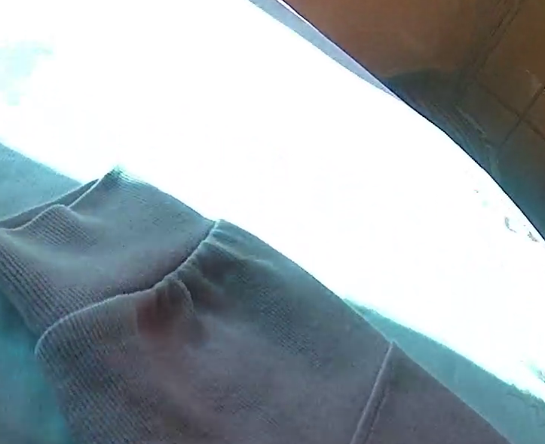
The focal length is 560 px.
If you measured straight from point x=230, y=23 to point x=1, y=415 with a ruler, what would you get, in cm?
35.9 cm.
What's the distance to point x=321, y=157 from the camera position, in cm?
34.1 cm.
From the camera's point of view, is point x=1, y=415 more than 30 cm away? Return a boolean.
False
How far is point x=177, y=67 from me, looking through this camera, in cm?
31.8 cm.
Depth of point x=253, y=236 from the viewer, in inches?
9.4 in.
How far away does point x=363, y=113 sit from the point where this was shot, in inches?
17.4 in.
